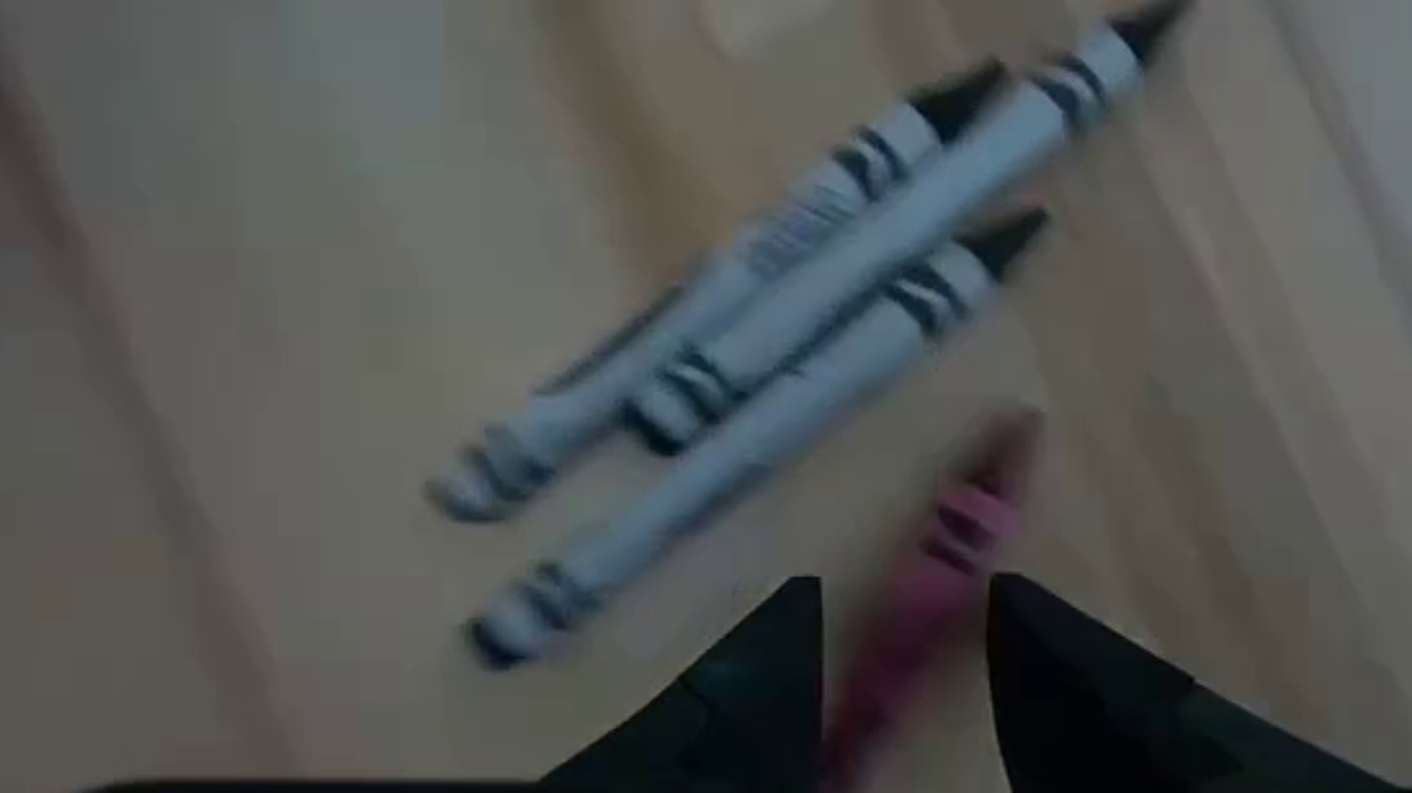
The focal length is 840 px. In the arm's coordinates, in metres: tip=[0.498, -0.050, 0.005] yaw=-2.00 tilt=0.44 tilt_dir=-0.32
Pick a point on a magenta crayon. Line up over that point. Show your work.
Magenta crayon: pixel (939, 580)
Spot straight below the gripper: (905, 606)
Gap right in the picture ≈ 0.005 m
Gap up in the picture ≈ 0.003 m
Picture right, in the arm's axes = (cos(yaw), sin(yaw)) = (cos(-2.00), sin(-2.00)) = (-0.416, -0.909)
Picture up, in the arm's axes = (-sin(yaw), cos(yaw)) = (0.909, -0.416)
Move = gap right · picture right + gap up · picture up = 0.005 · (-0.416, -0.909) + 0.003 · (0.909, -0.416) = (0.001, -0.006) m
Goal = tip + move = (0.498, -0.050) + (0.001, -0.006) = (0.499, -0.056) m
Distance to move = √(0.001² + (-0.006)²) = 0.006 m
Lined up before moving (within 0.02 m)? 0.006 < 0.02, so yes
